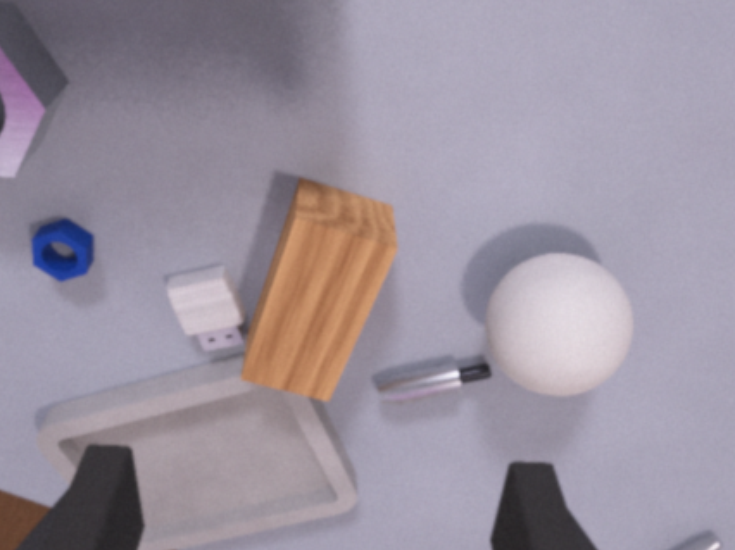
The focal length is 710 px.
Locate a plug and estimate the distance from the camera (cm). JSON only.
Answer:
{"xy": [207, 307], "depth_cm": 22.6}

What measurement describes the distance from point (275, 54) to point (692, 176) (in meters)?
0.126

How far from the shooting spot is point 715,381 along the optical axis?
0.858ft

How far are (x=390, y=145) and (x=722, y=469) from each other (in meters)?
0.197

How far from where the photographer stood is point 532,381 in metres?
0.207

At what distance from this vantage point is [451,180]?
21.3 centimetres

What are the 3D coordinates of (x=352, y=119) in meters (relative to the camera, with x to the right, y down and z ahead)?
(-0.004, -0.043, 0.202)

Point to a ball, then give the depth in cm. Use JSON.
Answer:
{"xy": [559, 325], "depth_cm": 19.6}

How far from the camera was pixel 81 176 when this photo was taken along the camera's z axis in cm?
20.8

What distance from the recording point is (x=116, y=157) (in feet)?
0.674

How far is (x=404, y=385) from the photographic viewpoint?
9.67 inches

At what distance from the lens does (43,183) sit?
0.686 feet

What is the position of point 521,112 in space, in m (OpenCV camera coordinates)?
(0.043, -0.045, 0.203)

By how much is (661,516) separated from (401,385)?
0.144 m

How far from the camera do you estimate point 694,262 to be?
233 millimetres

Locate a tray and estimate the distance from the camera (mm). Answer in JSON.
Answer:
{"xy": [211, 454], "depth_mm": 271}

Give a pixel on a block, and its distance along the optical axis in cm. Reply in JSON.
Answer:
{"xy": [318, 288], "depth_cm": 20.3}
